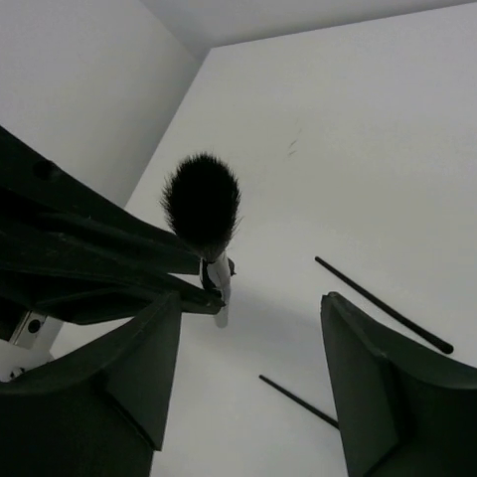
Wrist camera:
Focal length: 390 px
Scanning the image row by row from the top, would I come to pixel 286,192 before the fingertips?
yes
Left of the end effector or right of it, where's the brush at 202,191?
left
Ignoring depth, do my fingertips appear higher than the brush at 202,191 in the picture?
no
